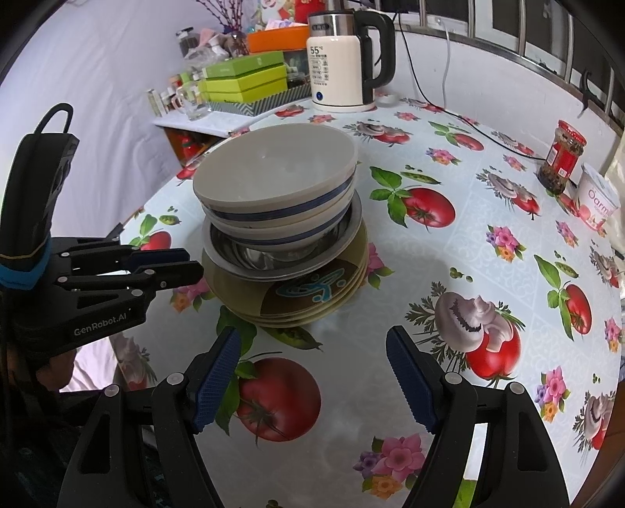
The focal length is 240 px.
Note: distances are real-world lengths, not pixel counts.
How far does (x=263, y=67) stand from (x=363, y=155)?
0.403m

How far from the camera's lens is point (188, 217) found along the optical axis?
0.960 ft

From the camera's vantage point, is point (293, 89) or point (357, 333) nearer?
point (357, 333)

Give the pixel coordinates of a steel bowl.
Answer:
(250,254)

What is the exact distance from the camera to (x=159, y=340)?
197mm

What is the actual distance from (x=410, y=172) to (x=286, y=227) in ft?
0.796

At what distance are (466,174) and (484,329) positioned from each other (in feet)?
0.778

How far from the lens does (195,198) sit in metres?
0.316

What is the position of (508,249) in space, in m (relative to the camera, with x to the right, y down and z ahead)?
(0.223, -0.019, 0.206)

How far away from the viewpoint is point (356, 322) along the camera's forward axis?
189 mm

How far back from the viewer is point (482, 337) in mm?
163

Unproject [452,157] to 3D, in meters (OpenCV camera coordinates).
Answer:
(0.224, -0.173, 0.309)

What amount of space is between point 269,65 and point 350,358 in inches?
25.67

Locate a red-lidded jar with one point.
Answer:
[563, 156]

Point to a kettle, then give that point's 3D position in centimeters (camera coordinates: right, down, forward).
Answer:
(340, 70), at (5.5, -38.2, 35.4)

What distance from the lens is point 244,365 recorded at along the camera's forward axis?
0.179 m

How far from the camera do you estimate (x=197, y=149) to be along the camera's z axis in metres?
0.904

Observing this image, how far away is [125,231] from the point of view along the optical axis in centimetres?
30.7

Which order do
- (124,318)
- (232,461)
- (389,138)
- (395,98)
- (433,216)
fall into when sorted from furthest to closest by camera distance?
(395,98) → (389,138) → (433,216) → (232,461) → (124,318)

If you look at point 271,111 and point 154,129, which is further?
point 154,129

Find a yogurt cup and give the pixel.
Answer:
[597, 199]
